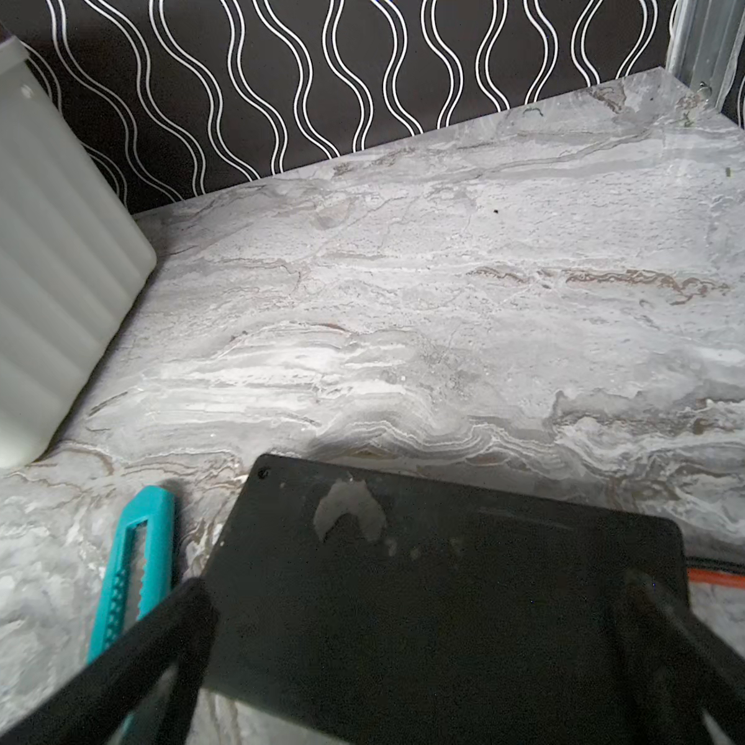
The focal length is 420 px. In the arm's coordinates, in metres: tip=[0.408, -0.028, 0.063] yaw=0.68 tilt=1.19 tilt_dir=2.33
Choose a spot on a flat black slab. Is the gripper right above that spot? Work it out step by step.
Flat black slab: at (454, 547)
Where the gripper would land: (440, 629)
Error right in the image ≈ 0.005 m
Error up in the image ≈ 0.020 m
Image right, in the arm's axes = (cos(yaw), sin(yaw)) = (cos(0.68), sin(0.68)) = (0.778, 0.629)
Image up, in the arm's axes = (-sin(yaw), cos(yaw)) = (-0.629, 0.778)
Move = error right × image right + error up × image up = 0.005 × (0.778, 0.629) + 0.020 × (-0.629, 0.778) = (-0.009, 0.019) m
Target = tip + move = (0.408, -0.028) + (-0.009, 0.019) = (0.399, -0.009) m
Distance to move = √((-0.009)² + 0.019²) = 0.021 m
Lined up (within 0.02 m)? 0.021 ≥ 0.02, so no
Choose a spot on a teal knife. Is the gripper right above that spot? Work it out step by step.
Teal knife: at (139, 567)
Where the gripper would land: (440, 629)
Error right in the image ≈ -0.126 m
Error up in the image ≈ 0.029 m
Image right, in the arm's axes = (cos(yaw), sin(yaw)) = (cos(0.68), sin(0.68)) = (0.778, 0.629)
Image up, in the arm's axes = (-sin(yaw), cos(yaw)) = (-0.629, 0.778)
Move = error right × image right + error up × image up = -0.126 × (0.778, 0.629) + 0.029 × (-0.629, 0.778) = (-0.116, -0.057) m
Target = tip + move = (0.408, -0.028) + (-0.116, -0.057) = (0.292, -0.085) m
Distance to move = √((-0.116)² + (-0.057)²) = 0.129 m
Lined up (within 0.02 m)? 0.129 ≥ 0.02, so no
